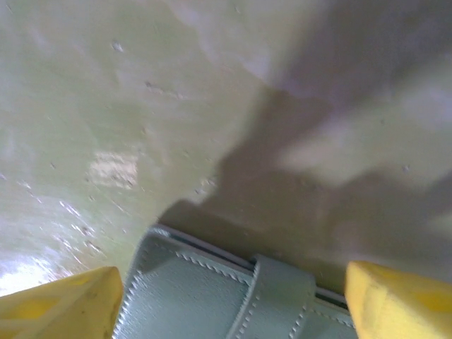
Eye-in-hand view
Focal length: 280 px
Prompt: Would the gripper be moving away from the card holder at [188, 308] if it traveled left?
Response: no

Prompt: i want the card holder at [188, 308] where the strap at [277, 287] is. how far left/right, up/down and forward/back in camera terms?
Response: right: 32 mm, then up: 9 mm, then back: 2 mm

